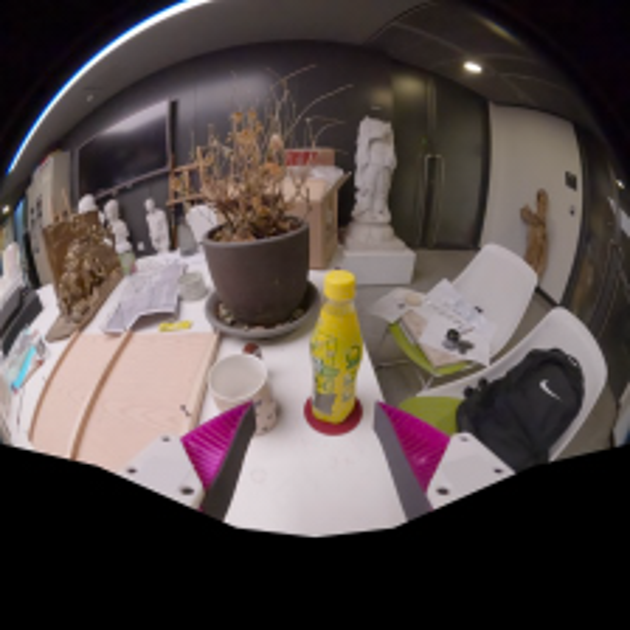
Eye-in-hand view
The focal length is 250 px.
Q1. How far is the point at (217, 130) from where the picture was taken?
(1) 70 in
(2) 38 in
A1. 1

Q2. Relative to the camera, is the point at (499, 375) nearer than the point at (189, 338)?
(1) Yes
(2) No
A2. 2

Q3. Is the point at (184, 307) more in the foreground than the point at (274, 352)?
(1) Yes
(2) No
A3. 2

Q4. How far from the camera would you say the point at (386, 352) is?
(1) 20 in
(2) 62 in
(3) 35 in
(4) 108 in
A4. 2

